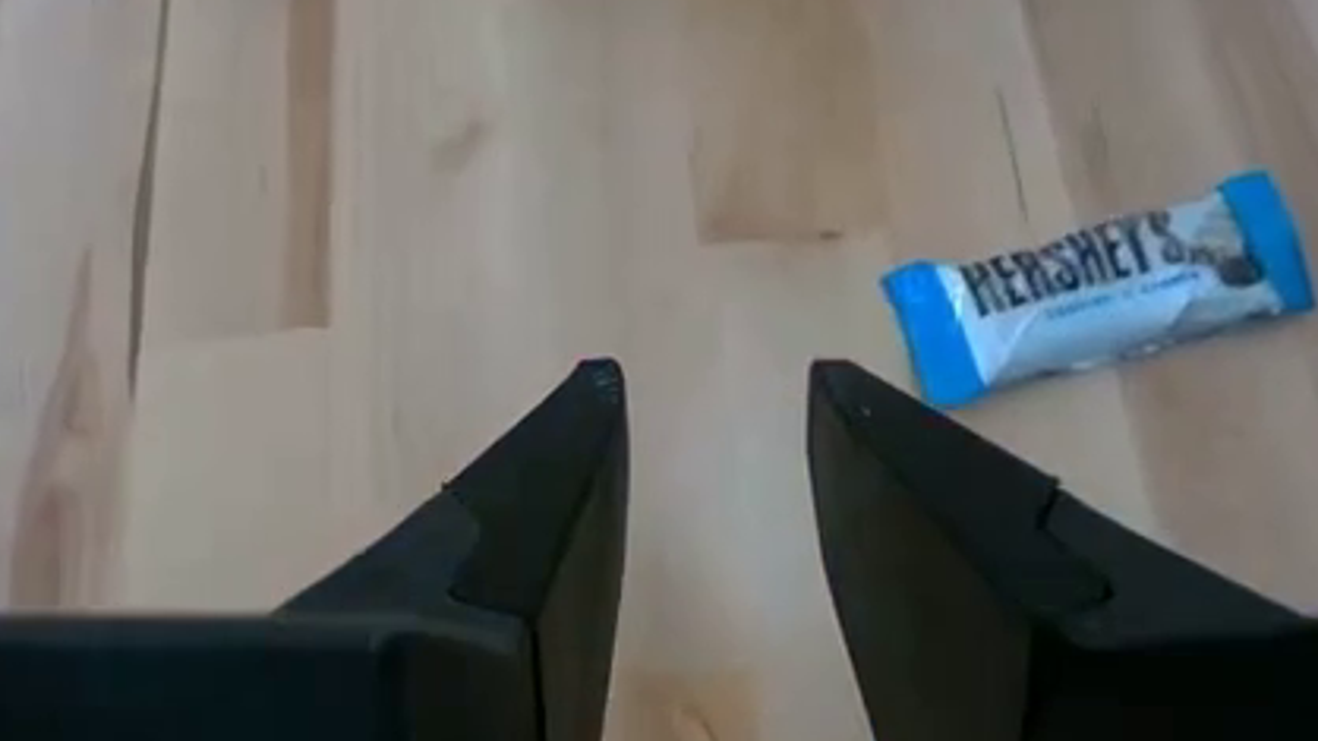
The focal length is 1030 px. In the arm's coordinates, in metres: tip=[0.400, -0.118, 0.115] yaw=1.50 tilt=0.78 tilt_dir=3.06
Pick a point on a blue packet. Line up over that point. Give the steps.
Blue packet: pixel (1180, 272)
Where the gripper would land: (672, 544)
Error right in the image ≈ 0.113 m
Error up in the image ≈ 0.055 m
Image right, in the arm's axes = (cos(yaw), sin(yaw)) = (cos(1.50), sin(1.50)) = (0.071, 0.997)
Image up, in the arm's axes = (-sin(yaw), cos(yaw)) = (-0.997, 0.071)
Move = error right × image right + error up × image up = 0.113 × (0.071, 0.997) + 0.055 × (-0.997, 0.071) = (-0.047, 0.117) m
New position = tip + move = (0.400, -0.118) + (-0.047, 0.117) = (0.353, -0.001) m
Distance to move = √((-0.047)² + 0.117²) = 0.126 m
Lined up to begin with (within 0.02 m)? 0.126 ≥ 0.02, so no
